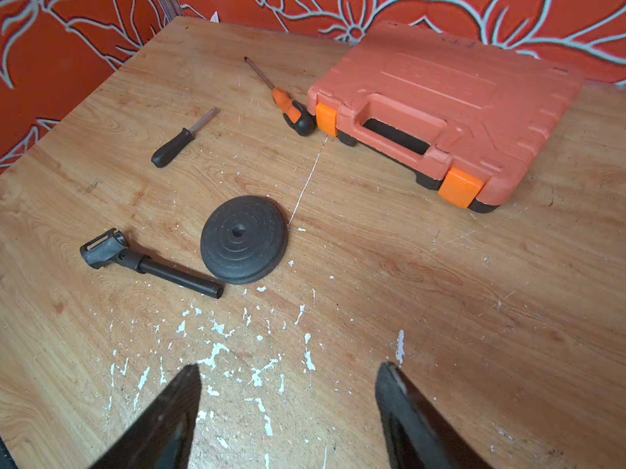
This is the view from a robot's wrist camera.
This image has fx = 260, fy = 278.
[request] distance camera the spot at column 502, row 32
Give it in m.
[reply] 0.416
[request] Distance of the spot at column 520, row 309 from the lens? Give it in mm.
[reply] 276
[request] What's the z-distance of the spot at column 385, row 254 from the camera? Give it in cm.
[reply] 31.2
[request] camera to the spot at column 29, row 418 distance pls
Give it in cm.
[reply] 26.7
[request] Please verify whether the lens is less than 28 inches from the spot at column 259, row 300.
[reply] Yep.
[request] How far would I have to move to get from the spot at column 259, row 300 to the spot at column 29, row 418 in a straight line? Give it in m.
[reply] 0.278
